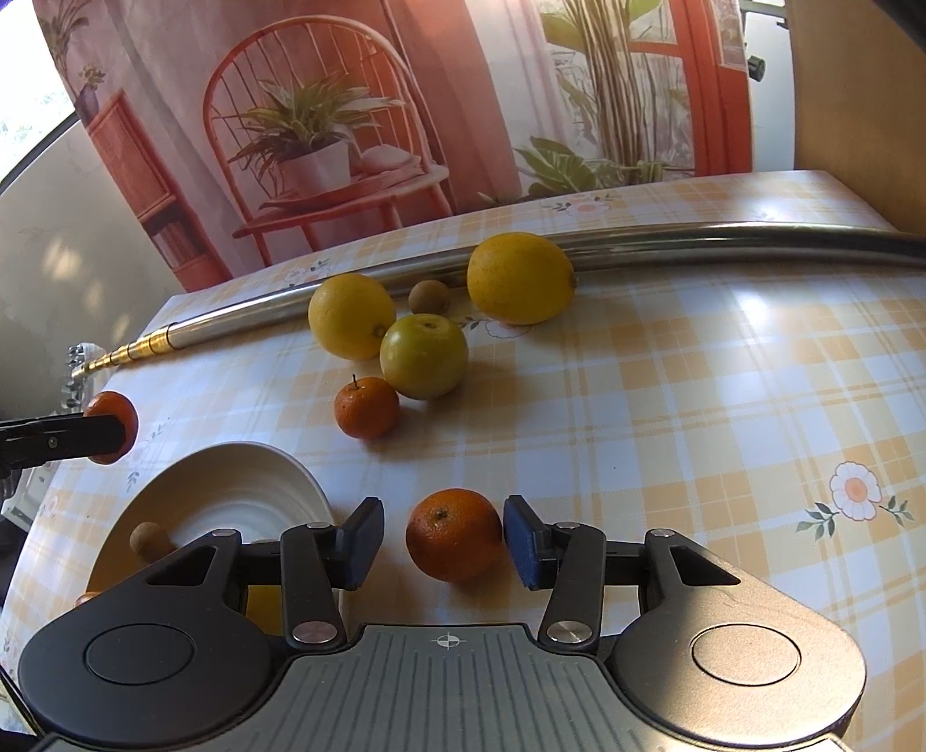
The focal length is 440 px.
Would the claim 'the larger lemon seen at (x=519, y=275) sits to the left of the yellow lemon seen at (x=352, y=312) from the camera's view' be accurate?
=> No.
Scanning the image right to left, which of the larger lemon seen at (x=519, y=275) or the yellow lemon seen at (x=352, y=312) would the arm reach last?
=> The yellow lemon.
